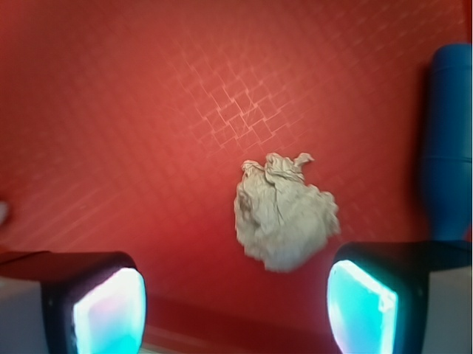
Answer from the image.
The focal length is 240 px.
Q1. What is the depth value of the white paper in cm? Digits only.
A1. 10.2

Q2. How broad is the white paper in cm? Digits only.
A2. 4.6

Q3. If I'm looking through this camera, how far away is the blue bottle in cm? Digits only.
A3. 9.9

